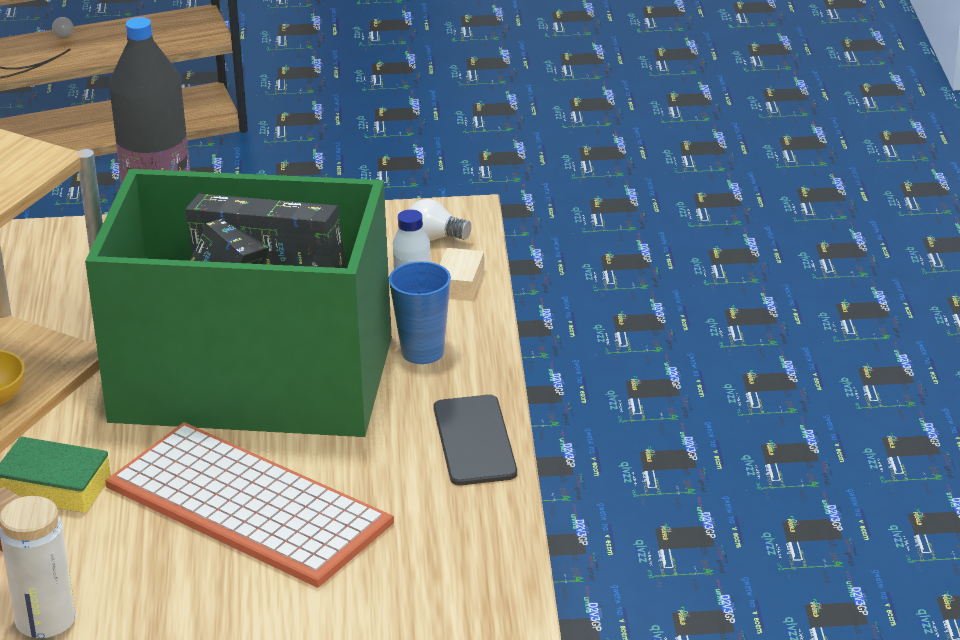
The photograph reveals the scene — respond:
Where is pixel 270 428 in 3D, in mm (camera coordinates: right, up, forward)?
(-238, -123, 2701)

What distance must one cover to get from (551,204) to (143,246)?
1.566 meters

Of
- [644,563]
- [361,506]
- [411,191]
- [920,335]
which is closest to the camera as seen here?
[361,506]

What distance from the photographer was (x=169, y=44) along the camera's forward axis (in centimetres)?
442.3

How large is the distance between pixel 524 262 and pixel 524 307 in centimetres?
14.0

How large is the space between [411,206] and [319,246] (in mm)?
407

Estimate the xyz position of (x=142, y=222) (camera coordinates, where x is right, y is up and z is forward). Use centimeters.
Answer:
(-39.7, 11.5, 279.3)

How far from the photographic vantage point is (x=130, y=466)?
2.627 metres

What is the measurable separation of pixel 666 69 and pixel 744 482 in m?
1.324

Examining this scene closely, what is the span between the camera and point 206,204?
2664mm

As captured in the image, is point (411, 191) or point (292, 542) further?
point (411, 191)

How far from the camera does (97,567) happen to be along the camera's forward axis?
8.238ft

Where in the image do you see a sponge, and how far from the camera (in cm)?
(55, 472), 259.0 cm

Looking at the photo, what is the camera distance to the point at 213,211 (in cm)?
264.9

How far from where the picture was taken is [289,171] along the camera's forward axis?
172.94 inches

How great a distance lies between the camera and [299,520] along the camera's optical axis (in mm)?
2542

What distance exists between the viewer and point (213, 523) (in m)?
2.546

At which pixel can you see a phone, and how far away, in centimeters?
[474, 440], 266.8 centimeters

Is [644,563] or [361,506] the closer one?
[361,506]
